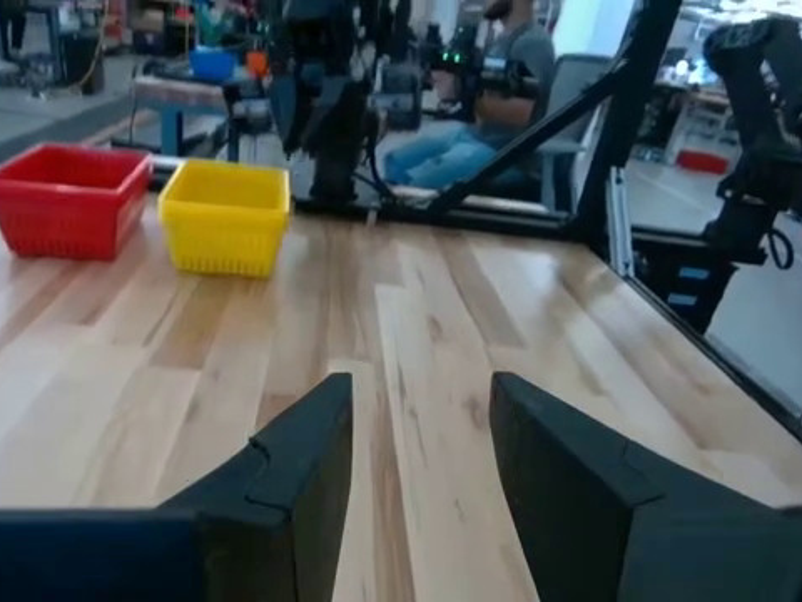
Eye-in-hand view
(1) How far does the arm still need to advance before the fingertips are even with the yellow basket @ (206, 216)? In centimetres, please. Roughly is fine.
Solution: 38 centimetres
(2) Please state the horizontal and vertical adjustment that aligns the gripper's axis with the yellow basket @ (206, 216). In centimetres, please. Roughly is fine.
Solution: 17 centimetres left, 3 centimetres down
